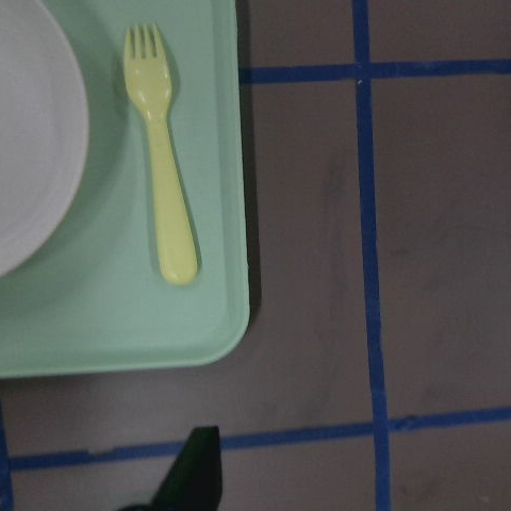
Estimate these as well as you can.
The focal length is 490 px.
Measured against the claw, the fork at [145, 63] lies left.
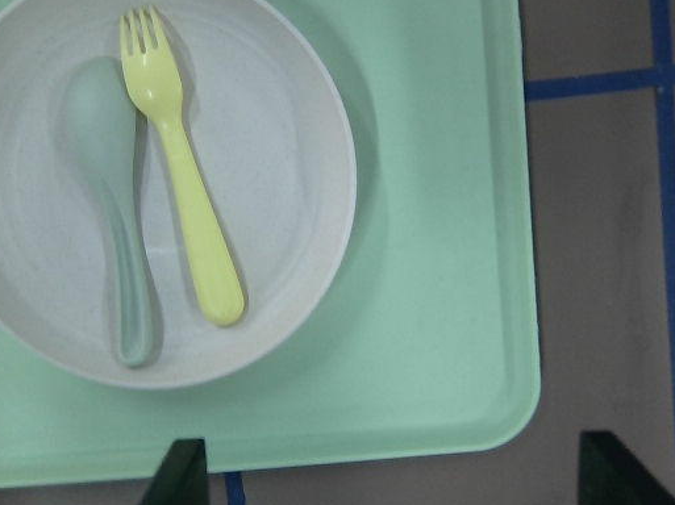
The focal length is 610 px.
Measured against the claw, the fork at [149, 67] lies left.
